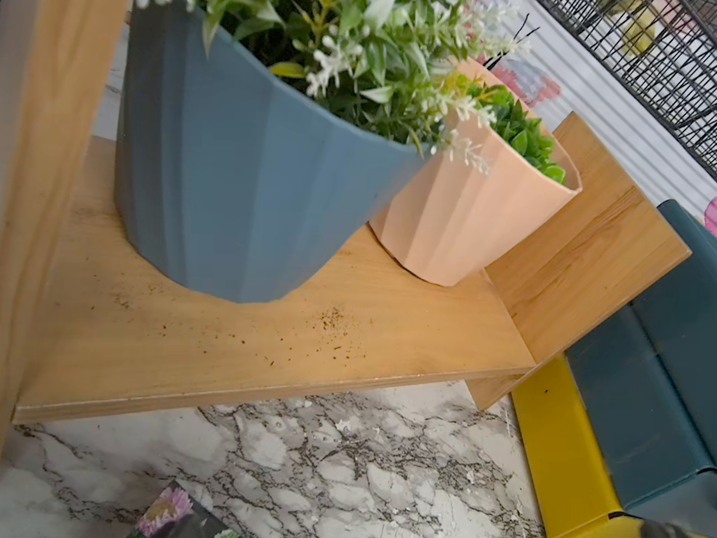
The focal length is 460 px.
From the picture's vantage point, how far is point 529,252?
1.294ft

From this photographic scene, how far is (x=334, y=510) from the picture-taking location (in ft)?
0.951

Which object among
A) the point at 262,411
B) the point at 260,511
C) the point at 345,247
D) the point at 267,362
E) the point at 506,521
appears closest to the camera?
the point at 267,362

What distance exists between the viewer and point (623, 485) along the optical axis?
1.044ft

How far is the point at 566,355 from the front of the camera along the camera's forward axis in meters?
0.410

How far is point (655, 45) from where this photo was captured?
1.304ft

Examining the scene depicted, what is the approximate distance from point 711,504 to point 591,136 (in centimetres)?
27.8

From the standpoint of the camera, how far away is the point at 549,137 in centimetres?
33.7

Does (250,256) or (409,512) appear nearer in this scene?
(250,256)

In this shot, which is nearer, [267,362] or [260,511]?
[267,362]

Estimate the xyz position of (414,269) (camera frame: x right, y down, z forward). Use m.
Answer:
(0.045, 0.001, 0.349)

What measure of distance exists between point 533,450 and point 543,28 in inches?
15.45

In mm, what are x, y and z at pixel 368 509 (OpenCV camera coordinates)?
(8, 148, 303)

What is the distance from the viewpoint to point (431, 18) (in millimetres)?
171

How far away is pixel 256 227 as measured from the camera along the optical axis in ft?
0.651

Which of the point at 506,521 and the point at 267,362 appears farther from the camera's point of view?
the point at 506,521

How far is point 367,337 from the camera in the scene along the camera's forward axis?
289 millimetres

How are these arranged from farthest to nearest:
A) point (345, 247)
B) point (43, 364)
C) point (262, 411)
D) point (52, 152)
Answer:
point (345, 247) → point (262, 411) → point (43, 364) → point (52, 152)

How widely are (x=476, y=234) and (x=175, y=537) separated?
0.257 m

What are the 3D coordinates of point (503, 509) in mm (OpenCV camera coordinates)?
(120, 184, 363)

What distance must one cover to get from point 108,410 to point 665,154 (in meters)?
0.588

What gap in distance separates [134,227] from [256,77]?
0.353 ft

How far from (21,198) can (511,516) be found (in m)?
0.380
